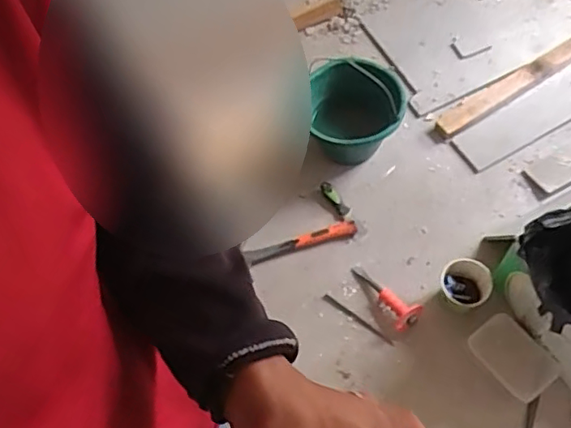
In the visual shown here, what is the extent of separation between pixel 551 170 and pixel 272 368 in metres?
1.379

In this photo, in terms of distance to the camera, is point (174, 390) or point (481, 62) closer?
point (174, 390)

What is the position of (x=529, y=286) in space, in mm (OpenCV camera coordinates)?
(488, 145, 1157)

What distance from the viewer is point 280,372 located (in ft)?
1.140

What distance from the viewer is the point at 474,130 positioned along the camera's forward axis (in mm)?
1590

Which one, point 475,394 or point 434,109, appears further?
point 434,109

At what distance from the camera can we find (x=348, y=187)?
61.62 inches

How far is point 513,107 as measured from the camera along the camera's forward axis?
1.621 meters

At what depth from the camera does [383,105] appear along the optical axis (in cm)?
138.3

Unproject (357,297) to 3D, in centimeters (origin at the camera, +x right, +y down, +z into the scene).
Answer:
(17.4, 20.2, 140.3)

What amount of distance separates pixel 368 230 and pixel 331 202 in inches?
4.84

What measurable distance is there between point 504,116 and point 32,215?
156.3cm

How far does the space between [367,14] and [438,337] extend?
1.074 m

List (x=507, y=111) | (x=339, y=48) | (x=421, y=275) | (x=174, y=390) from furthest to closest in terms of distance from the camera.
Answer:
(x=339, y=48), (x=507, y=111), (x=421, y=275), (x=174, y=390)

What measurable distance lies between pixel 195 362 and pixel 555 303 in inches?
34.77

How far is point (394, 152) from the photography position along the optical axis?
159.6 cm

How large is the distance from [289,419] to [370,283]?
108.2 cm

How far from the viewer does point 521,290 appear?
3.881ft

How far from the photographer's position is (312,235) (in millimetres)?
1470

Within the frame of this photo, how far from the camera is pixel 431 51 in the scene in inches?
67.94

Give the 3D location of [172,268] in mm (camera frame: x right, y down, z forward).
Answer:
(-72, 35, 371)

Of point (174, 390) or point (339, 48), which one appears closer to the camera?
point (174, 390)

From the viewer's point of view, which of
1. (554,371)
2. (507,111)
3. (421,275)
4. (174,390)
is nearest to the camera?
(174,390)
